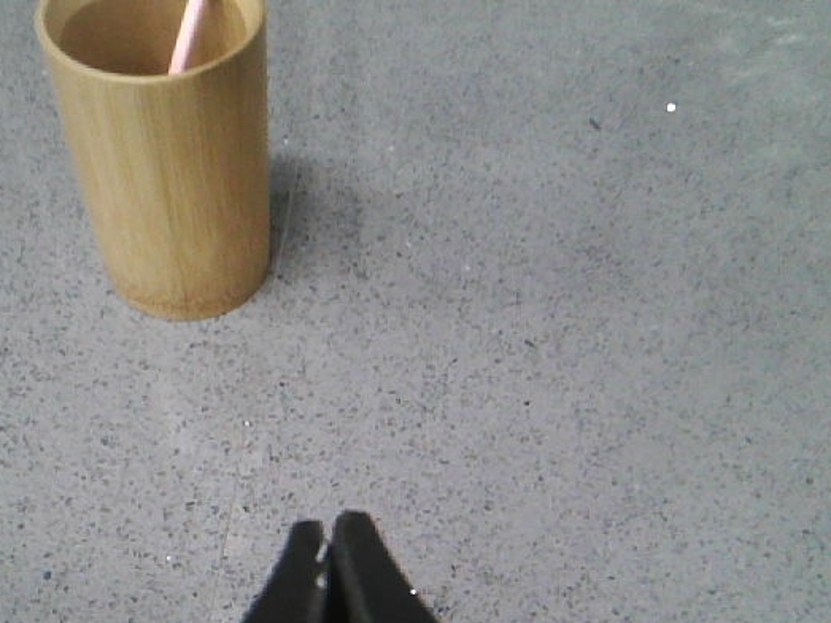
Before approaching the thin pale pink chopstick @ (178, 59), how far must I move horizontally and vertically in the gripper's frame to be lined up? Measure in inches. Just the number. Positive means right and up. [-2.4, 2.9]
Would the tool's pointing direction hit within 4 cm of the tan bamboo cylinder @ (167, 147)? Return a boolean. False
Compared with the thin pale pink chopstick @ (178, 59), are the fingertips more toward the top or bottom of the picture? Bottom
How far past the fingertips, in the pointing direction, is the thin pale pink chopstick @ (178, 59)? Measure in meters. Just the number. 0.228
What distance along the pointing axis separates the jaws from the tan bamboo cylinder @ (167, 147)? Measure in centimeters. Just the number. 18.5
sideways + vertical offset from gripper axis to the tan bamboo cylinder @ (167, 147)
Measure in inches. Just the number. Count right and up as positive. [-2.4, 1.8]
